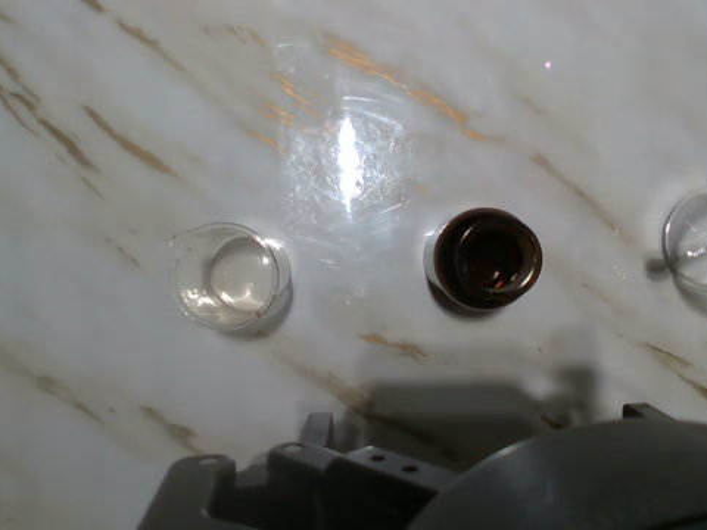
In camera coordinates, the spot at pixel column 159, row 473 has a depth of 43.1 centimetres.
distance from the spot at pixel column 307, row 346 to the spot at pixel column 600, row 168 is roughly 21.9 centimetres
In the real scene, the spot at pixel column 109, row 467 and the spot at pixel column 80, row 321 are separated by 9.6 centimetres, point to point.
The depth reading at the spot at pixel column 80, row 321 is 43.0 centimetres.
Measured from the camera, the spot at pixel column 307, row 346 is 42.8 centimetres away.
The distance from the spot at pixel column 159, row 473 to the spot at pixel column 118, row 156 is 20.5 centimetres.
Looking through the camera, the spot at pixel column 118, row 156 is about 42.9 centimetres away.
